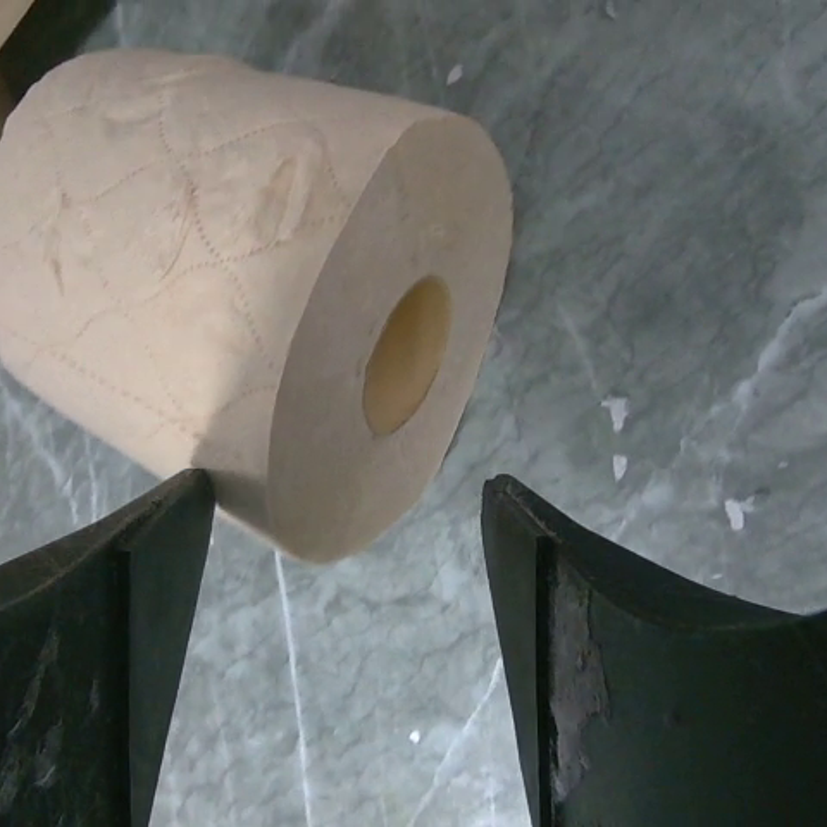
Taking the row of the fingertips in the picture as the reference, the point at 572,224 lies above it.
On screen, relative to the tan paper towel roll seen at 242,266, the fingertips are lower.
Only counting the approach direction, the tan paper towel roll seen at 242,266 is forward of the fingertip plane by 0.8 inches.
